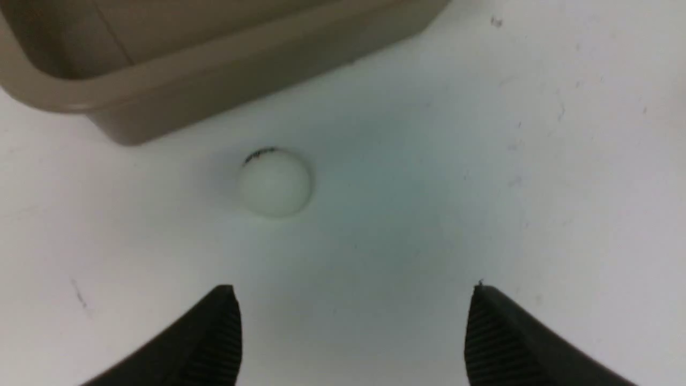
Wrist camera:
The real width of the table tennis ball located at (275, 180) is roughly 44 mm.
